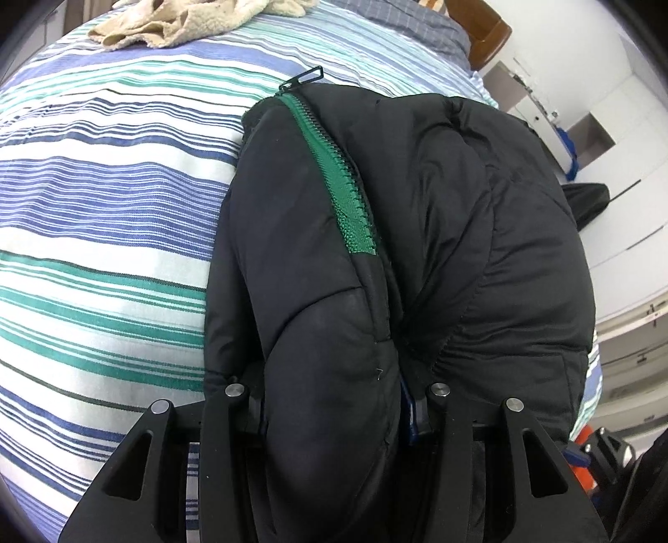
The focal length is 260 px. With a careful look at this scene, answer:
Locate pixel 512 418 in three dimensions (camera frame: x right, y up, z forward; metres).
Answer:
(0.053, -0.042, 0.053)

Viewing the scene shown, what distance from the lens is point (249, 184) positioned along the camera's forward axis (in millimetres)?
90

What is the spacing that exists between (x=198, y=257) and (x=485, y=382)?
0.152 m

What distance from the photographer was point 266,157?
0.297 ft

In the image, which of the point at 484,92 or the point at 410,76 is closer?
the point at 410,76

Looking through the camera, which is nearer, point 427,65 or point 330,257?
point 330,257

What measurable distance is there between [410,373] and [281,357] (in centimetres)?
4.5

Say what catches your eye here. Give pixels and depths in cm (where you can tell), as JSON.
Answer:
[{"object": "green zipper", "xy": [334, 166], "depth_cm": 9.0}, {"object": "black puffer jacket", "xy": [438, 250], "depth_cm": 10.5}, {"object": "striped bed", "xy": [105, 208]}]

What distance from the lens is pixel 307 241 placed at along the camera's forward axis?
0.079 meters

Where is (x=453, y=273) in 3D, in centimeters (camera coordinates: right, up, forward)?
(5.3, 0.1, 10.4)

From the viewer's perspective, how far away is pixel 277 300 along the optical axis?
7.8cm

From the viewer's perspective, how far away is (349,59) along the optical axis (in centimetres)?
29.2

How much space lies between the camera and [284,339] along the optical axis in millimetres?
74

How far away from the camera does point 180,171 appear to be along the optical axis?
120 mm

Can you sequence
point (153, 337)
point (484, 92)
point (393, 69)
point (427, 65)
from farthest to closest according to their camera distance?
point (484, 92)
point (427, 65)
point (393, 69)
point (153, 337)

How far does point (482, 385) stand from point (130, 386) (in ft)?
0.527

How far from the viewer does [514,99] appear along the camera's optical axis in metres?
1.034

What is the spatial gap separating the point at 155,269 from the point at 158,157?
0.073 m
